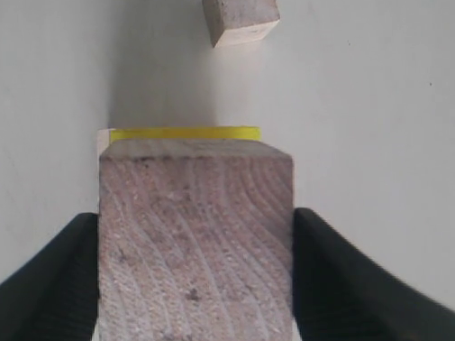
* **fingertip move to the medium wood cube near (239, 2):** right: 34 millimetres, then up: 45 millimetres, then forward: 200 millimetres
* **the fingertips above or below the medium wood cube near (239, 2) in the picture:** below
